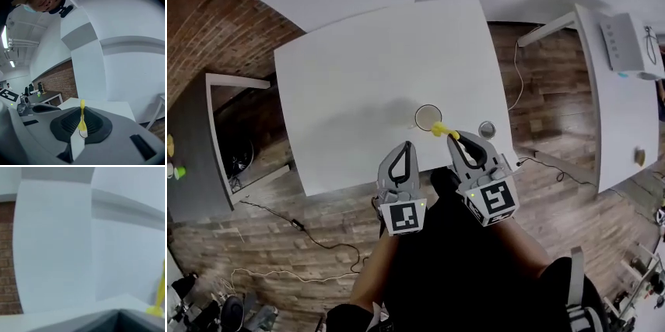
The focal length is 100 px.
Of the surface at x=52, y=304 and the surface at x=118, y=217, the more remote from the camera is the surface at x=118, y=217.
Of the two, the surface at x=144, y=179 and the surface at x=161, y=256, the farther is the surface at x=161, y=256.
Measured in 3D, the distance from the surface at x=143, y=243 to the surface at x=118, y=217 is 0.36 meters.
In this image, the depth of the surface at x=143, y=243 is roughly 0.85 meters.
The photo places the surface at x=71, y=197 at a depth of 0.55 meters.
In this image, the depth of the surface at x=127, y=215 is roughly 0.82 meters.
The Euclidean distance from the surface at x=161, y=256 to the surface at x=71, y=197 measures 1.08 meters.
